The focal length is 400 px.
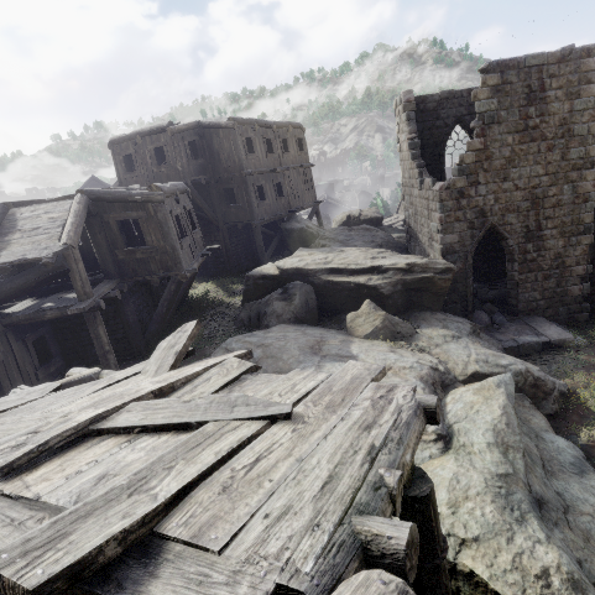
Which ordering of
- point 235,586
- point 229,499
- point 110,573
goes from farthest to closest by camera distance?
point 229,499, point 110,573, point 235,586

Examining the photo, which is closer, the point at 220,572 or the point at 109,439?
the point at 220,572

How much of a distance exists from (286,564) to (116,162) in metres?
25.4

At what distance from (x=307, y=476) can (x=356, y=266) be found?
12667 millimetres

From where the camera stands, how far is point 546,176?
14.4m

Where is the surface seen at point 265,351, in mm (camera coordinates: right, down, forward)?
(-863, 1505, 11047)

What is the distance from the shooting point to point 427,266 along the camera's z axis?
556 inches

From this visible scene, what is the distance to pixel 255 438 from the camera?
3.26 metres

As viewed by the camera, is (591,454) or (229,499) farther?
(591,454)

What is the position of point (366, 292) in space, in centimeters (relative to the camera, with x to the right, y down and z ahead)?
(251, -18, 1407)

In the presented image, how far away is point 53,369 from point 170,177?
1226 centimetres

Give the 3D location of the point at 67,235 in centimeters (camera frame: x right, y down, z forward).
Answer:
(-642, -174, 1155)

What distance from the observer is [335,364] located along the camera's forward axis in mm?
10126

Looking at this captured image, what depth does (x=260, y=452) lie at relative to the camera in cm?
299

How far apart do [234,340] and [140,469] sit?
9.18m

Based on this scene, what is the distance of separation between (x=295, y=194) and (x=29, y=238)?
18.4 meters

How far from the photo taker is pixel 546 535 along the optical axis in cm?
538

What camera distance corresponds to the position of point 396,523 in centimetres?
220

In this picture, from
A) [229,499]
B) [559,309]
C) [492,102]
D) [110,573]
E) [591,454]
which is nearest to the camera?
[110,573]

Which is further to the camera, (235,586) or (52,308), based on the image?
(52,308)

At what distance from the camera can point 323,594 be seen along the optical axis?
182 centimetres

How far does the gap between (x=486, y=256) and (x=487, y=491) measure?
1751cm

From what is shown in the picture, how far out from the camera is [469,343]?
38.8 ft
